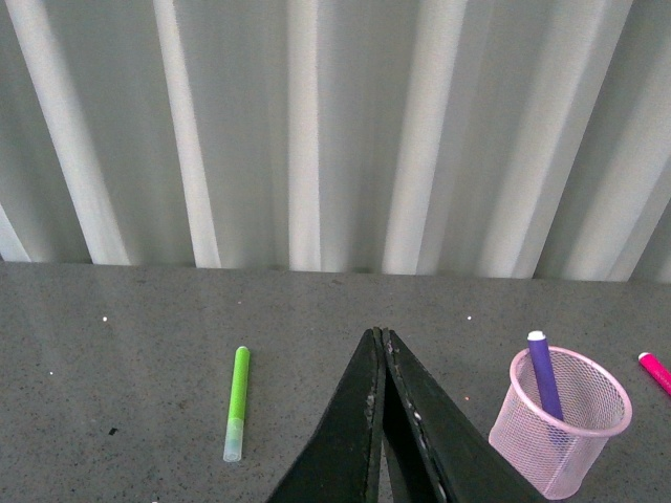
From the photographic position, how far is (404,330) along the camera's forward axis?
0.540 metres

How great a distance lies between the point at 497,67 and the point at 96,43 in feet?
1.605

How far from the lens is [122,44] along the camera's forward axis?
1.641 ft

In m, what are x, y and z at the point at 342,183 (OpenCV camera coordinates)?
(0.009, -0.101, 0.575)

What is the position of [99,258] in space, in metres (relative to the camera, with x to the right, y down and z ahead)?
(-0.359, 0.001, 0.631)

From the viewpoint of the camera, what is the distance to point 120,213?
0.593 m

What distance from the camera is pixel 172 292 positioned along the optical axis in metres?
0.583

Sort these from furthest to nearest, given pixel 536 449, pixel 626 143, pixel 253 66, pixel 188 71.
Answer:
1. pixel 626 143
2. pixel 253 66
3. pixel 188 71
4. pixel 536 449

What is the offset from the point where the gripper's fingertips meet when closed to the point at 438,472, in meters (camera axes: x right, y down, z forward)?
(0.006, 0.009, -0.043)

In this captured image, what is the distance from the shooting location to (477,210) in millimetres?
655

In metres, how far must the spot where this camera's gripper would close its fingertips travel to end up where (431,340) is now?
0.447

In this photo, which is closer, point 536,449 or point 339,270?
point 536,449

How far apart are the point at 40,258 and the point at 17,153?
16.3 cm

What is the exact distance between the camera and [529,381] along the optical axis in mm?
375

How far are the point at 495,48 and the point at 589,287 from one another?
39.4 cm

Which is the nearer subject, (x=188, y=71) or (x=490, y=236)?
(x=188, y=71)

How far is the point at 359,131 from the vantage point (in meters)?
0.550

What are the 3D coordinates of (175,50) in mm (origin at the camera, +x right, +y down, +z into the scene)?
(-177, -228, 458)

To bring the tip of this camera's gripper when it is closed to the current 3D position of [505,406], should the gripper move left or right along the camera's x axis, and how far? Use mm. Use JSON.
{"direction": "right", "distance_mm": 140}

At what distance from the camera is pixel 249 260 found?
2.177 feet

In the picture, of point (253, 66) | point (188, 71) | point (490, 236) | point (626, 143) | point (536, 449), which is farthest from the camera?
point (490, 236)

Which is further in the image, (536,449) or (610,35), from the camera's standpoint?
(610,35)

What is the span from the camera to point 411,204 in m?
0.590

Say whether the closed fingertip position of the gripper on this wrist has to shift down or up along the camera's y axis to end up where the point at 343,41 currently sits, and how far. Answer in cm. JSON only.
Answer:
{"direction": "up", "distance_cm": 26.9}

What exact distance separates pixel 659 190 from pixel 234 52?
59.0 cm

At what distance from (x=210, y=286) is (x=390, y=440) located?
555 millimetres

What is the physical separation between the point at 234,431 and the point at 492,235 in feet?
1.582
